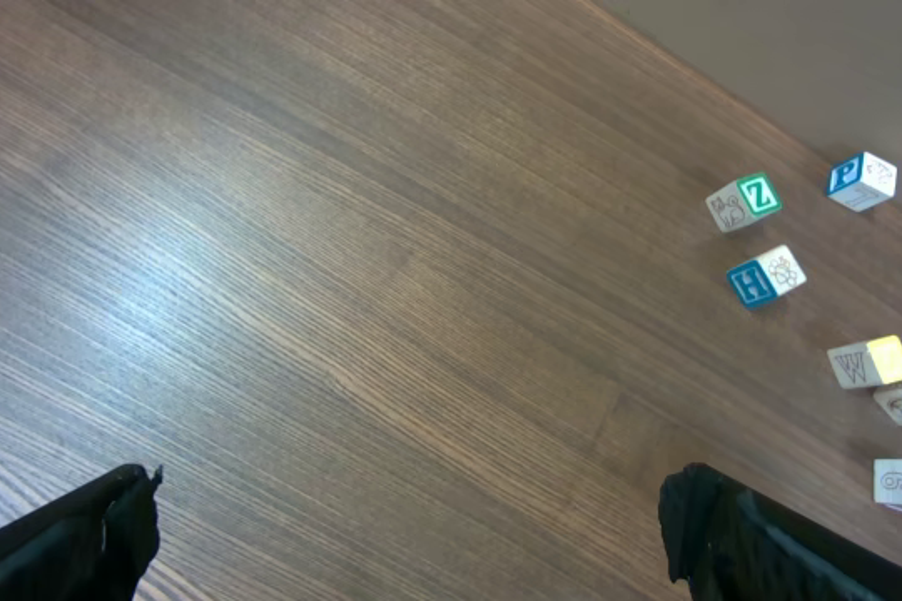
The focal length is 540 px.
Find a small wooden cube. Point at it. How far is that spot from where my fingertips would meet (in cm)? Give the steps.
Where the fingertips would meet: at (412, 493), depth ≈ 9.5 cm
Small wooden cube: at (871, 364), depth ≈ 36.9 cm
Ahead = object depth - fingertip depth = 36.9 - 9.5 = 27.4 cm
Right of the fingertips ≈ 31.3 cm
Down from the fingertips ≈ 1.0 cm
Distance = √(ahead² + right² + down²) = √(27.4² + 31.3² + 1.0²) = 41.6 cm
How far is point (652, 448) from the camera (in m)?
0.35
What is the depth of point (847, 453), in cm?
37.7
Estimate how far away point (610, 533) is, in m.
0.33
